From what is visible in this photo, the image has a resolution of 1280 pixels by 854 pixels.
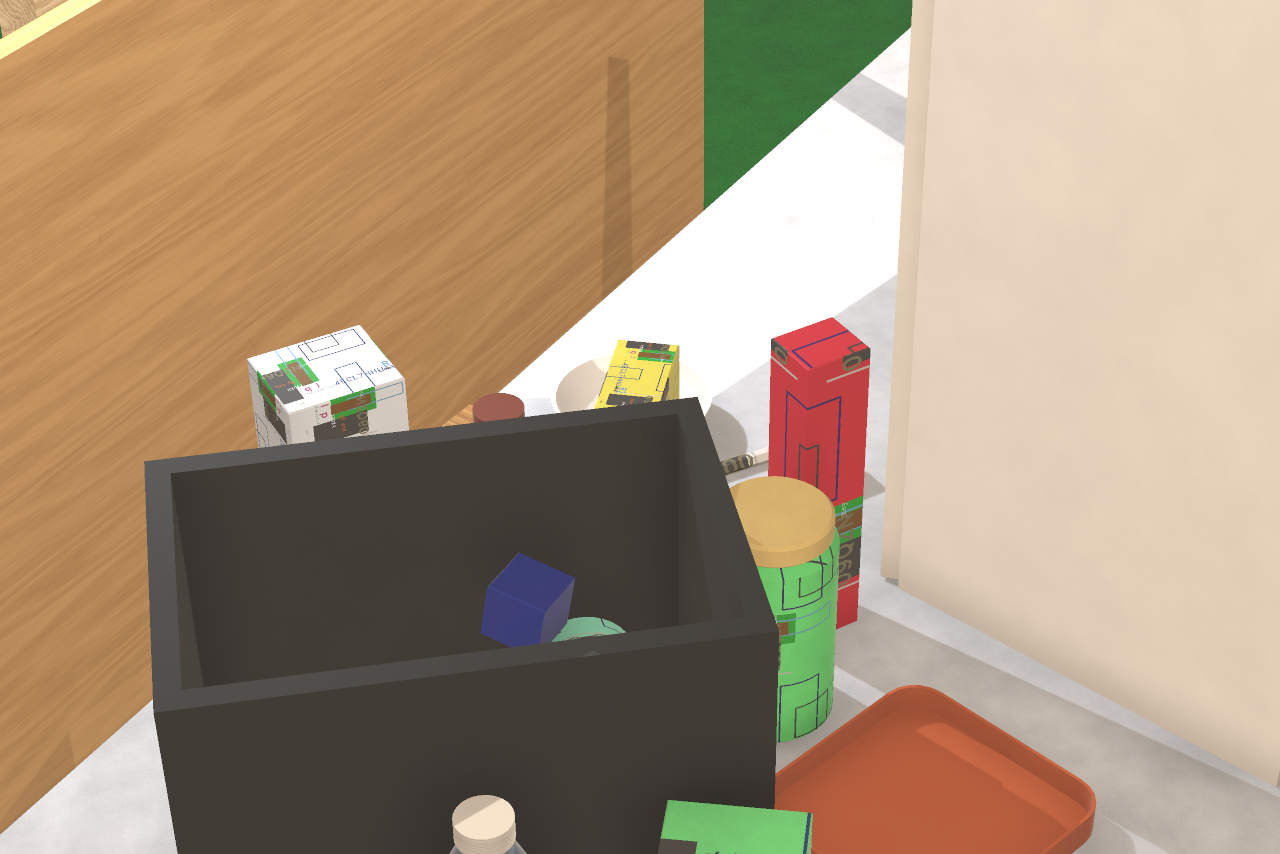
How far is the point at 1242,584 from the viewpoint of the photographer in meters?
1.380

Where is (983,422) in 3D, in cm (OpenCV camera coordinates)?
(20.0, -0.3, 146.1)

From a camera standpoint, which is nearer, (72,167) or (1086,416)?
(1086,416)

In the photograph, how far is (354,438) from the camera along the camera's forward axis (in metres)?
1.346

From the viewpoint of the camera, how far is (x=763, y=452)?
168.3 centimetres

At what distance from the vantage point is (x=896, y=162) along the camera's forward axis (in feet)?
6.598

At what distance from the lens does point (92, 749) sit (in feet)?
6.543

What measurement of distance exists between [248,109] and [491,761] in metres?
0.830

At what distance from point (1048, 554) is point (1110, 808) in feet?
0.503

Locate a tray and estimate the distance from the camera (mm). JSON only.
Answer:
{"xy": [933, 785], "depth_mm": 1434}

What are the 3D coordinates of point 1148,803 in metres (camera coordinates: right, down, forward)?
(0.289, 0.214, 1.424)

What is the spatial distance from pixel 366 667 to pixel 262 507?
0.595ft

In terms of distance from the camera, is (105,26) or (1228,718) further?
(105,26)

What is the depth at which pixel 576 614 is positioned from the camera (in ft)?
4.693

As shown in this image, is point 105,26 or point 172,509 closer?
point 172,509

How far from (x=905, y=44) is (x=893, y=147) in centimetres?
18.0

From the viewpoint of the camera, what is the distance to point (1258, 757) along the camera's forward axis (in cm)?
143.2

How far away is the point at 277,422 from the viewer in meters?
1.402
